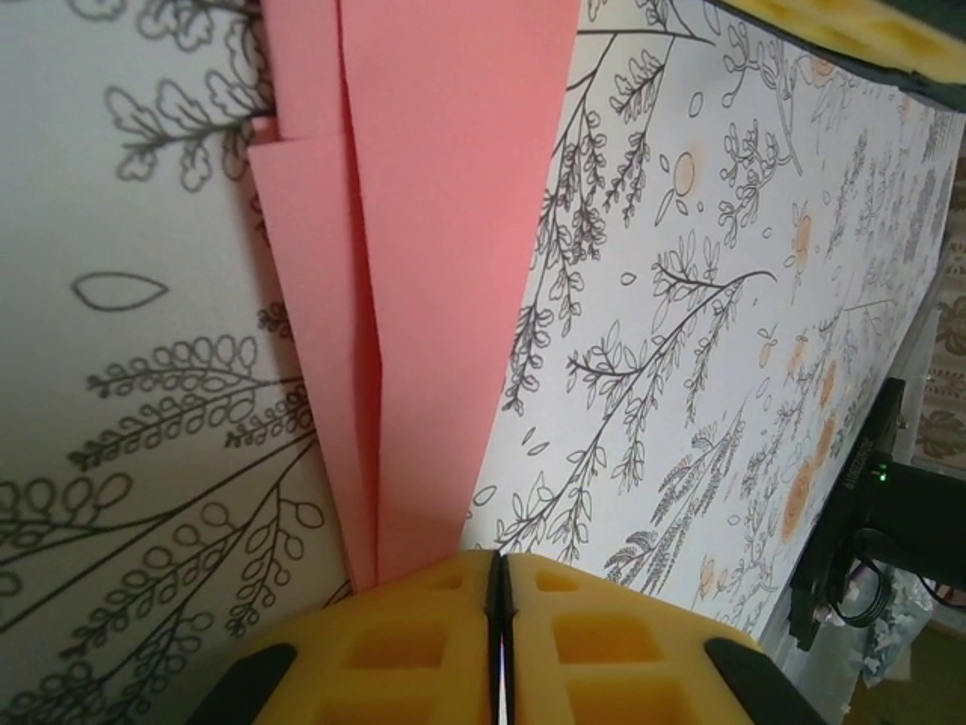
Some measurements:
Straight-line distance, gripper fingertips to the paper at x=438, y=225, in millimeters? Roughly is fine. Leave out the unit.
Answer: 56
